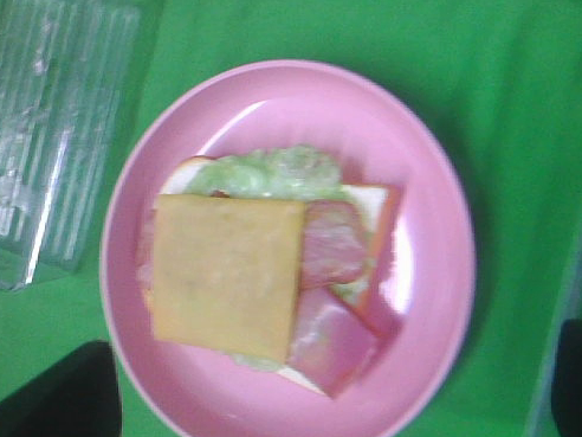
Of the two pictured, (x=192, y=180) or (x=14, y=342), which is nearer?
(x=192, y=180)

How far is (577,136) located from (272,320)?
0.17 meters

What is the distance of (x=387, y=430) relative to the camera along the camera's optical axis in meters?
0.28

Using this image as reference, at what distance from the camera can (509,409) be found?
0.933 feet

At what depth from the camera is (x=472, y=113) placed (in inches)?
11.54

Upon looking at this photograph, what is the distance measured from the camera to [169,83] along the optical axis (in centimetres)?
36.6

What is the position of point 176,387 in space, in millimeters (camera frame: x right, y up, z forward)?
(-64, -95, 337)

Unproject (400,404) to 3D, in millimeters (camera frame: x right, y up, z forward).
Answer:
(54, -91, 288)

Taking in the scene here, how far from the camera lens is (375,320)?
30.7 cm

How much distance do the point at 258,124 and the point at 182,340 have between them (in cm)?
12.5

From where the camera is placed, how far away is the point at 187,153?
0.34 metres

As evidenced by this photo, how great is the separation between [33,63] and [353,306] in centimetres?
27.7

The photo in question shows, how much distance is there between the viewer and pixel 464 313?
26.6 cm

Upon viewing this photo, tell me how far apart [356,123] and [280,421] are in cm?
16.5

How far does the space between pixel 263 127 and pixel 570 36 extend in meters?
0.16

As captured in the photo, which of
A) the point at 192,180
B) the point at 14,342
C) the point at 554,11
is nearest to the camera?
the point at 554,11

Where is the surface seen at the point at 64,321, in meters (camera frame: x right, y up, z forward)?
(-0.146, -0.067, 0.394)

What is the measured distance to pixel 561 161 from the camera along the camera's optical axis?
277mm

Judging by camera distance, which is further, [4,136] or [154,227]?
[4,136]

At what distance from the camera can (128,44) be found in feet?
1.24

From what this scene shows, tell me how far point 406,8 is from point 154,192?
0.572ft

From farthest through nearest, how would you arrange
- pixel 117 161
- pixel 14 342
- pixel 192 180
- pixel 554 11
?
pixel 14 342
pixel 117 161
pixel 192 180
pixel 554 11

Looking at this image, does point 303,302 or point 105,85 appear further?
point 105,85
